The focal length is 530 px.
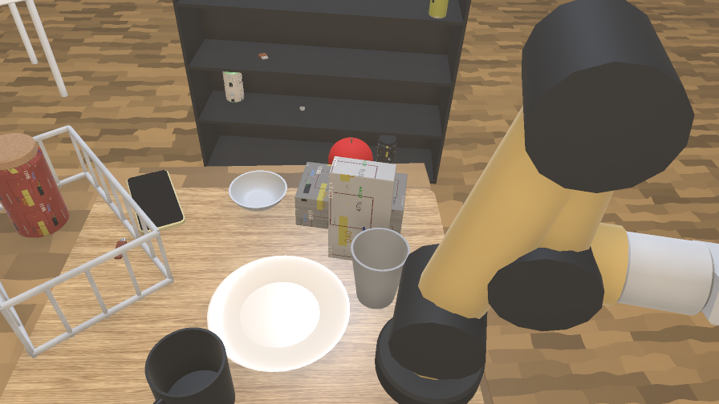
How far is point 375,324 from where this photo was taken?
0.72 metres

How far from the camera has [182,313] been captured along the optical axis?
71.4 cm

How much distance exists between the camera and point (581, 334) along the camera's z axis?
4.989ft

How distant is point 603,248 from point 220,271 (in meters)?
0.52

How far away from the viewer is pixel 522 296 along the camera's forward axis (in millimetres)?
492

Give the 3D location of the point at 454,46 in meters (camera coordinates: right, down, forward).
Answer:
(0.310, -0.508, 1.711)

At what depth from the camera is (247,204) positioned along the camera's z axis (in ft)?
2.87

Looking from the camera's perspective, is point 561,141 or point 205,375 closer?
point 561,141

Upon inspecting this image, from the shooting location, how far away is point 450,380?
2.039 feet

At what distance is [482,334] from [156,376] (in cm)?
36.0

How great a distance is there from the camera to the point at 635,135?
34.6 centimetres

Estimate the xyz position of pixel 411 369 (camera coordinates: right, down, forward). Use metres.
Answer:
(0.058, 0.187, 0.586)

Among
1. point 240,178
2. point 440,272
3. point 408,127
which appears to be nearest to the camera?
point 440,272

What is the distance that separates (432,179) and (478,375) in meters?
1.41

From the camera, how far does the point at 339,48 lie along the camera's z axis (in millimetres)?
1862

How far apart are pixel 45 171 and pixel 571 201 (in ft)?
2.33

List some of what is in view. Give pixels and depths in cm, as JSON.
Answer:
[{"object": "jar", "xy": [29, 187], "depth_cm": 74.2}, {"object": "plate", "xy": [279, 313], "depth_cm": 71.8}, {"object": "phone", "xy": [156, 199], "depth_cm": 86.7}, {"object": "box", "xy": [357, 201], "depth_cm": 71.7}]

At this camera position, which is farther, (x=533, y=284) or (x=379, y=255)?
(x=379, y=255)
